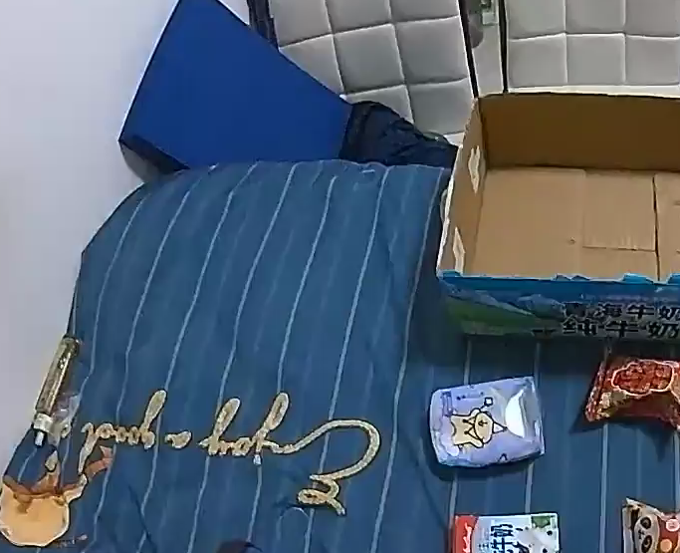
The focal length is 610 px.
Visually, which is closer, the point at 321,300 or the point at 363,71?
the point at 321,300

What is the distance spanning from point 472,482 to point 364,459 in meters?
0.105

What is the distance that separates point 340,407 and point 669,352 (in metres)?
0.330

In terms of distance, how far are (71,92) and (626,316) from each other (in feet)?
2.427

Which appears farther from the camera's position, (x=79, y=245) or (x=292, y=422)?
(x=79, y=245)

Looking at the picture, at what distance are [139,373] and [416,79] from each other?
2.641ft

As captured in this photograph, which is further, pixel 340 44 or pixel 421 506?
pixel 340 44

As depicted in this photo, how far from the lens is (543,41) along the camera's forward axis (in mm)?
1202

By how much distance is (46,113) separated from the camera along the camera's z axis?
72.0 cm

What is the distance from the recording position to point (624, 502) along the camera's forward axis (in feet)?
1.494

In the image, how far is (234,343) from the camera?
0.678 metres

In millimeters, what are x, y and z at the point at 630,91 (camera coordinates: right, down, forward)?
(616, -434, 1212)

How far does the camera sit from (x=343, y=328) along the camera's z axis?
649 millimetres

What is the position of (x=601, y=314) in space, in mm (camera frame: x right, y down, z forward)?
(232, 31, 509)

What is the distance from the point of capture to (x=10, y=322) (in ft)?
2.242

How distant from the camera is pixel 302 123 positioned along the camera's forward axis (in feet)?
3.624

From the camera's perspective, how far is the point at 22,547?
569 millimetres

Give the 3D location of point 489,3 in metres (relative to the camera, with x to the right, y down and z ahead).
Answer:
(0.507, -1.071, 2.164)

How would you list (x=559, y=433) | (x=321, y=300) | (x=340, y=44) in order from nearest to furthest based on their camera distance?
(x=559, y=433) < (x=321, y=300) < (x=340, y=44)

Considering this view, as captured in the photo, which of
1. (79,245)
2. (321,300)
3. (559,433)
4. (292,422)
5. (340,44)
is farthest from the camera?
(340,44)

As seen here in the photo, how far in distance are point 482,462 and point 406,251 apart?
267mm

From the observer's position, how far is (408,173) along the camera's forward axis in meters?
0.756

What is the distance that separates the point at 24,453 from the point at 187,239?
0.334 meters
